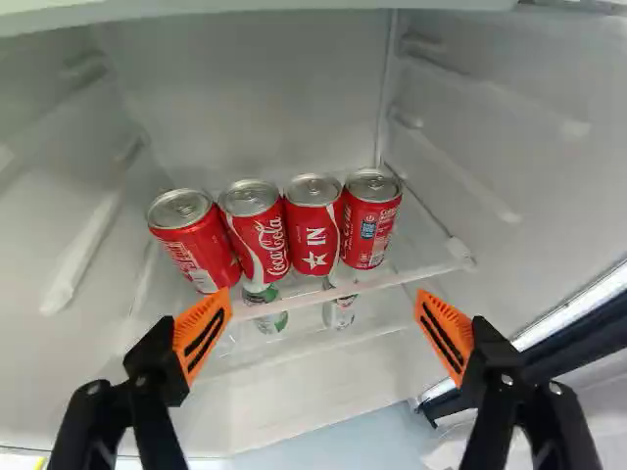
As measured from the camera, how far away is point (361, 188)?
219 millimetres

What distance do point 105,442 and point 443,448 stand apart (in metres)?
0.457

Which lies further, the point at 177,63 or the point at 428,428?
the point at 428,428

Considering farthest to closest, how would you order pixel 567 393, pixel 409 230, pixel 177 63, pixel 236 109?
1. pixel 409 230
2. pixel 236 109
3. pixel 177 63
4. pixel 567 393

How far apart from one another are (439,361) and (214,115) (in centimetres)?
53.9

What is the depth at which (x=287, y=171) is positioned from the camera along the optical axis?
42.9 cm

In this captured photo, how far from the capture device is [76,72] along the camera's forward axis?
0.695 ft

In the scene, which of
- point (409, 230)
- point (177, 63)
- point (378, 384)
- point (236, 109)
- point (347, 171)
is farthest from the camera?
point (378, 384)

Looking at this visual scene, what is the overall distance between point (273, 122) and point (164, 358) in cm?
35.8

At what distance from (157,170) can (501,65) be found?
17.14 inches

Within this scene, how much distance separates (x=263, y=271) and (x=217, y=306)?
3.46 inches

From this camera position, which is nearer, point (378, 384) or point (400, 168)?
point (400, 168)

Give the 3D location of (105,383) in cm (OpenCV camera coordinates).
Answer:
(-10.1, 6.3, 10.3)

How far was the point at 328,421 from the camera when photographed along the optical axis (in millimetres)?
486

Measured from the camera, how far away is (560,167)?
17.9 centimetres

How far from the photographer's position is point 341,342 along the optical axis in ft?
1.293

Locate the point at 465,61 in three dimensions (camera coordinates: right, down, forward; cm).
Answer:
(14.7, -19.4, 23.8)

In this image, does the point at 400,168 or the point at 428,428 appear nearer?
the point at 400,168

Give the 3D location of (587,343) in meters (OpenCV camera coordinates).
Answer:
(0.225, 0.083, 0.192)

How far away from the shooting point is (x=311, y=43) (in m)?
0.309

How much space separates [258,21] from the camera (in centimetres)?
28.0

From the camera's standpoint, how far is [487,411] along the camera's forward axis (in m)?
0.091

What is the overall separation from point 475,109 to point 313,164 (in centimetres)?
26.3
